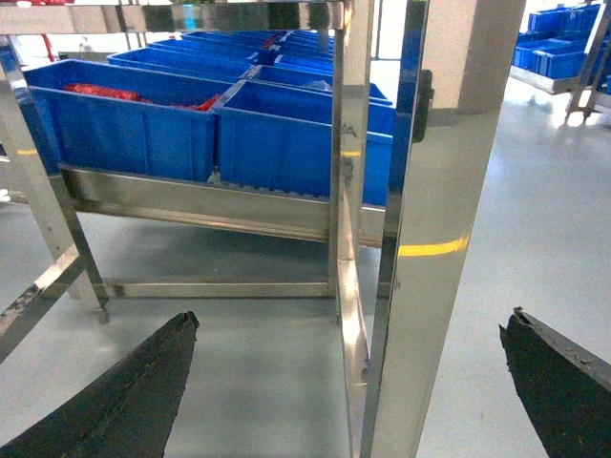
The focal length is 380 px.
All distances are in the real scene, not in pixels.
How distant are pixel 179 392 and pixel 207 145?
2.684 ft

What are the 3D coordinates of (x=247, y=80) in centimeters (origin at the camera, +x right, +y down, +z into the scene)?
(-18.4, -45.0, 109.2)

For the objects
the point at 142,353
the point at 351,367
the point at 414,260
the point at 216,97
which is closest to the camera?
the point at 142,353

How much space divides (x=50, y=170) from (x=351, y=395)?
679mm

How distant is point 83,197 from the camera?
2.849 ft

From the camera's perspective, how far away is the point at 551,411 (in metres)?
0.081

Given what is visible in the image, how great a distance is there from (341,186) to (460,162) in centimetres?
55.9

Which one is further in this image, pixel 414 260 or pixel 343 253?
pixel 343 253

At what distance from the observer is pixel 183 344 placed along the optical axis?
97 mm

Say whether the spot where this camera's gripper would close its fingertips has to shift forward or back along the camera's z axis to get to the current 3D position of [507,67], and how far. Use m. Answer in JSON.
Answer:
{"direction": "forward", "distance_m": 0.062}

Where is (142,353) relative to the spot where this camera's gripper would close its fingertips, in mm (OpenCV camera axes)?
(-46, 3, -17)

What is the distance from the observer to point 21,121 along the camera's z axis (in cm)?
66.0

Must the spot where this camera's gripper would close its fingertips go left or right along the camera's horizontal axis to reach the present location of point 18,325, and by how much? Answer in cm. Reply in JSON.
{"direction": "left", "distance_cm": 50.9}

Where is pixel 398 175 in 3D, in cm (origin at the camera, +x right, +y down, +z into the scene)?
(4.3, -3.2, 19.3)

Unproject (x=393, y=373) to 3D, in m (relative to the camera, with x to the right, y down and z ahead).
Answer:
(0.055, 0.093, 0.260)

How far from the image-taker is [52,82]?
38.41 inches

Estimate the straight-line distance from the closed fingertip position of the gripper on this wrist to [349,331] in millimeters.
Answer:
558

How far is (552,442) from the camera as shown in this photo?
0.082 meters

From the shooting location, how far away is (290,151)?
853mm

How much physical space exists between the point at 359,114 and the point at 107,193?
1.932ft

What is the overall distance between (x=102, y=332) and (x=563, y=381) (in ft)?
3.281

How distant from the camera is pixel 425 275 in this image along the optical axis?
0.214m

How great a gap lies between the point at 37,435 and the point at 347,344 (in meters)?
0.581

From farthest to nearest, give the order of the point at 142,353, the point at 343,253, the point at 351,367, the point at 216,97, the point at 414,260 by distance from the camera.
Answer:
the point at 216,97
the point at 343,253
the point at 351,367
the point at 414,260
the point at 142,353

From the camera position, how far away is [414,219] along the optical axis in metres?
0.198

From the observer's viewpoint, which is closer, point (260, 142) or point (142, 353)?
point (142, 353)

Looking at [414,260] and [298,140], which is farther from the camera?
[298,140]
